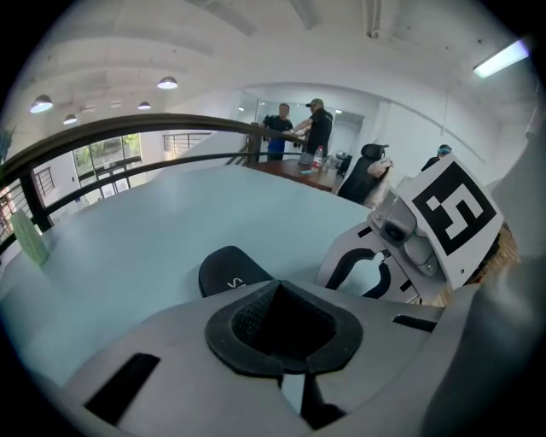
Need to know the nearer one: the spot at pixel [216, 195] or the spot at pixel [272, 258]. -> the spot at pixel [272, 258]
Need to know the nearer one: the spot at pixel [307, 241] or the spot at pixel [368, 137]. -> the spot at pixel [307, 241]
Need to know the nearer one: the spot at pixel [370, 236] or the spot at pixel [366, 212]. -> the spot at pixel [370, 236]
